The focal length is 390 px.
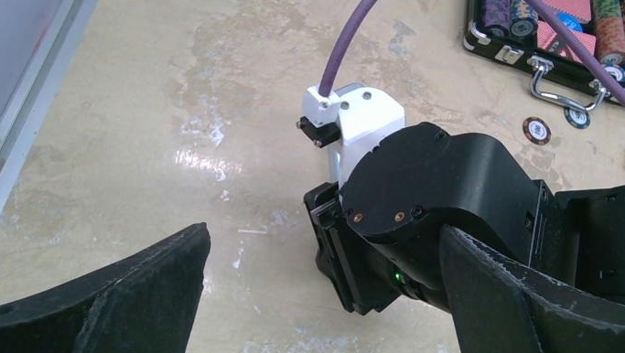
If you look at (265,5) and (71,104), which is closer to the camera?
(71,104)

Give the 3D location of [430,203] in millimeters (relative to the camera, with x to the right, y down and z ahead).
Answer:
(43, 10, 141)

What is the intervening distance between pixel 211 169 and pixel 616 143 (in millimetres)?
525

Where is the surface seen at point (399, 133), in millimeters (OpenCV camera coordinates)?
(39, -20, 174)

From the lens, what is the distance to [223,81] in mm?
430

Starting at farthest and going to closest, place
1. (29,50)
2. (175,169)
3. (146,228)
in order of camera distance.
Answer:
(29,50)
(175,169)
(146,228)

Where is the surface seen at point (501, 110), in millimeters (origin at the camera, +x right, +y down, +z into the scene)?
(244, -85, 484)

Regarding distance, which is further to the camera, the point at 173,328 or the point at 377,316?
the point at 377,316

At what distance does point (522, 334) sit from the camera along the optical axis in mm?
78

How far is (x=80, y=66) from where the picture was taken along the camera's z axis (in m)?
0.409

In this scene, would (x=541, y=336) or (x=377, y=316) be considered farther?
(x=377, y=316)

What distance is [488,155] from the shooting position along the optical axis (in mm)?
142

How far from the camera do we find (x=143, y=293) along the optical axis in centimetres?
10.2

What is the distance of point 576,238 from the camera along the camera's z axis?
169mm

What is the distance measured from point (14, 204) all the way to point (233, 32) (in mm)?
269

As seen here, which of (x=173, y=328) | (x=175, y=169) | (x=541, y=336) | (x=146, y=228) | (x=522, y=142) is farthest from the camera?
(x=522, y=142)

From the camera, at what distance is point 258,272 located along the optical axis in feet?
1.194

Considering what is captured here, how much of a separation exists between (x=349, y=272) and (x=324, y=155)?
17.6 cm

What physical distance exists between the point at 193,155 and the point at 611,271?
0.347m

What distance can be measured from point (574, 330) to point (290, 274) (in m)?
0.321

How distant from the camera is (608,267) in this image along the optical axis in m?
0.142

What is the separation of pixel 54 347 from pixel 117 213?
1.042 feet

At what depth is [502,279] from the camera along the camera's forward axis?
8.8cm
